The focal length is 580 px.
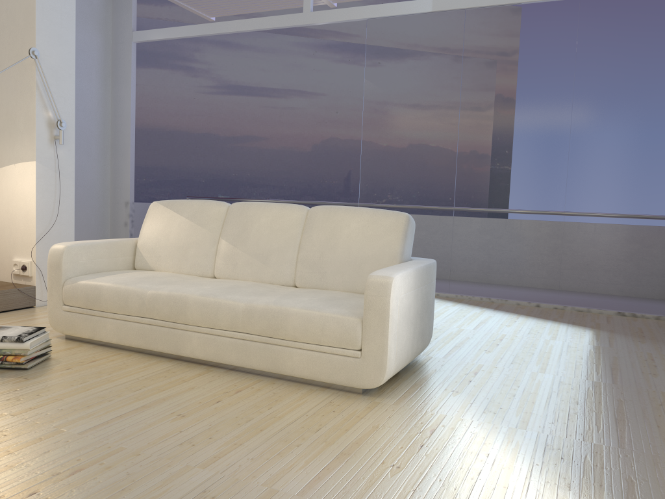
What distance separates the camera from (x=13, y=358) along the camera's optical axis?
2.78 m

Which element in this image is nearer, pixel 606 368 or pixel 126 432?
pixel 126 432

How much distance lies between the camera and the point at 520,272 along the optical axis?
5351 mm

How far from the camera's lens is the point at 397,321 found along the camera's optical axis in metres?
2.65

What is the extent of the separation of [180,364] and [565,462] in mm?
1892

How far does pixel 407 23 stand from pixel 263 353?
13.4ft

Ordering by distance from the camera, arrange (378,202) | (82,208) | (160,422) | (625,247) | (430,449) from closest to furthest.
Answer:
1. (430,449)
2. (160,422)
3. (625,247)
4. (378,202)
5. (82,208)

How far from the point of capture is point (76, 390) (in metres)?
2.54

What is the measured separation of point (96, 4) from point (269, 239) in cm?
517

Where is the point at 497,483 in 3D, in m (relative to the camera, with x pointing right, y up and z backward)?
(0.53, -0.75, -1.85)

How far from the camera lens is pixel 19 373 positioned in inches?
108

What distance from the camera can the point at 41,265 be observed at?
14.2 ft

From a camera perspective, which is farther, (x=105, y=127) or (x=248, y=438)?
(x=105, y=127)

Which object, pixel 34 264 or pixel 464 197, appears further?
pixel 464 197

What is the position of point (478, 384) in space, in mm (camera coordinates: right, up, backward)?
(730, -675, -2870)

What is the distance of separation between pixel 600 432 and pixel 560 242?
3.15 metres

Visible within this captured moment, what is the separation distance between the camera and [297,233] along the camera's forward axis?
11.3 ft

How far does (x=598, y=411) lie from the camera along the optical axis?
8.38ft

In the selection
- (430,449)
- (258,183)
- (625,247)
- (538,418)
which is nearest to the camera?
(430,449)

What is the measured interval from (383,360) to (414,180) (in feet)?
11.2

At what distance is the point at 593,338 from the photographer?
4.03 metres

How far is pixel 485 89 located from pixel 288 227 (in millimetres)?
2913

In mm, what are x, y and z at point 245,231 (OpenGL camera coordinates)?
(-539, 110, -3552)
